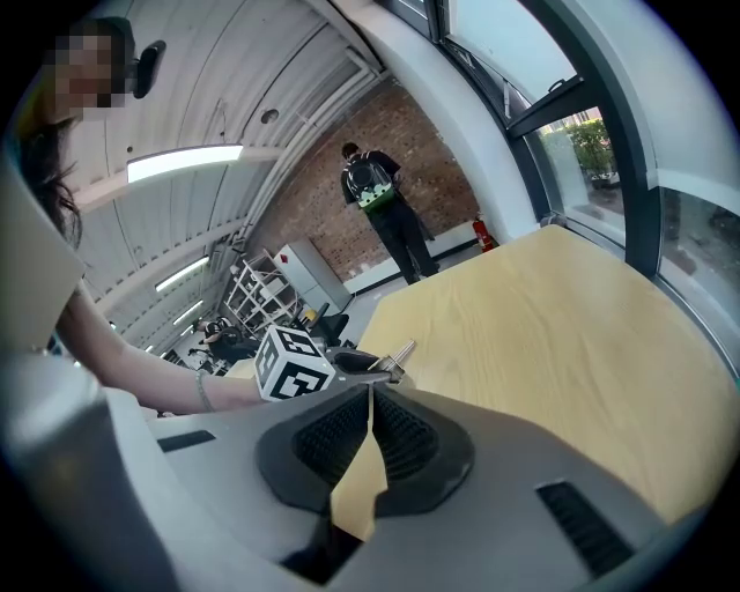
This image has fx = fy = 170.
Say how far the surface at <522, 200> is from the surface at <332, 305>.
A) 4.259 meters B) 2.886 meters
B
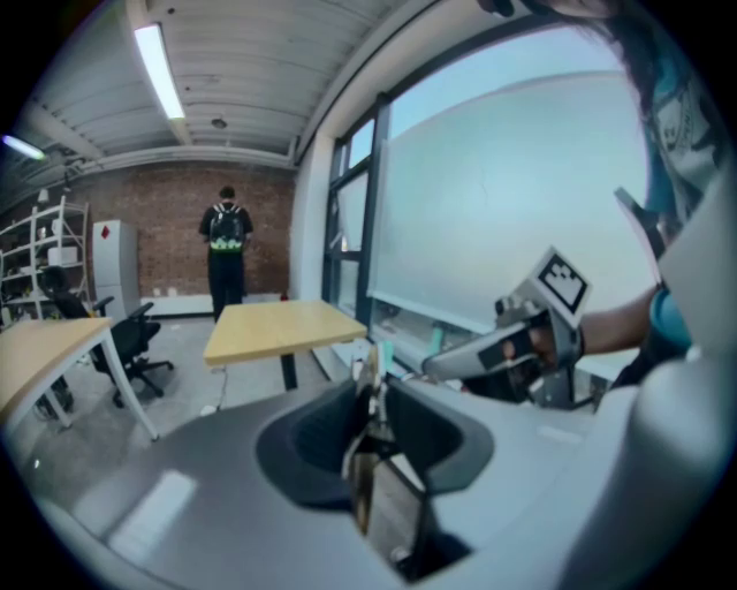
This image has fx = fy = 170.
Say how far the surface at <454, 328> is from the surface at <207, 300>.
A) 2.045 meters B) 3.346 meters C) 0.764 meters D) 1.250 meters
B
